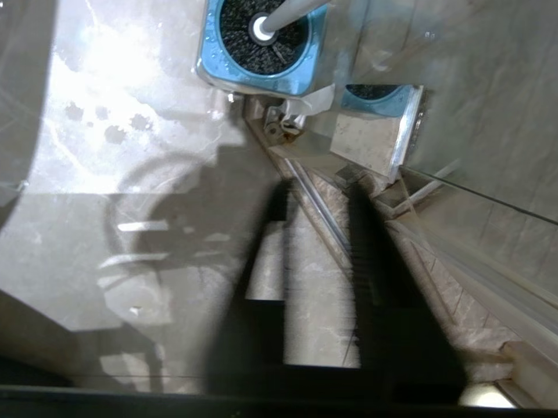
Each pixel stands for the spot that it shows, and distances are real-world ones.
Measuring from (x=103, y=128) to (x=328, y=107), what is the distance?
0.311m

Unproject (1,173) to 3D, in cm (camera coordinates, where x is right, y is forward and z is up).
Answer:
(-34.5, 46.2, 4.4)

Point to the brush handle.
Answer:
[286, 14]

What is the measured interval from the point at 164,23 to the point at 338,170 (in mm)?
315

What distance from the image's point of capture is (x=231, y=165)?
0.530 meters

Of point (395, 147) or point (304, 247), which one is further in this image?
point (304, 247)

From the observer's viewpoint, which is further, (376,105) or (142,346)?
(142,346)

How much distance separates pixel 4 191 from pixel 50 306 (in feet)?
0.558

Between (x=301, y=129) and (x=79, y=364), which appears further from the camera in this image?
(x=79, y=364)

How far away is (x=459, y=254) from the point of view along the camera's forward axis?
18.1 cm

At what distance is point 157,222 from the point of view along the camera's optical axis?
0.529 m

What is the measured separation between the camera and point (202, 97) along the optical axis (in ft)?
1.612

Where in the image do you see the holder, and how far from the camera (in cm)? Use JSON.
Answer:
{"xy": [216, 53], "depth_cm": 31.8}

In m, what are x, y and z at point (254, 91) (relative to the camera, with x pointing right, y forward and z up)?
(-0.023, 0.354, 0.112)

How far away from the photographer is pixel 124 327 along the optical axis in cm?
56.1

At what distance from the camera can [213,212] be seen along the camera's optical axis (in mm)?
545

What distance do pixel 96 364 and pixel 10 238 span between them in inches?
8.89

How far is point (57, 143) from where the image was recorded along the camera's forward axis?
468 mm

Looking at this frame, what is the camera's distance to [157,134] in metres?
0.494
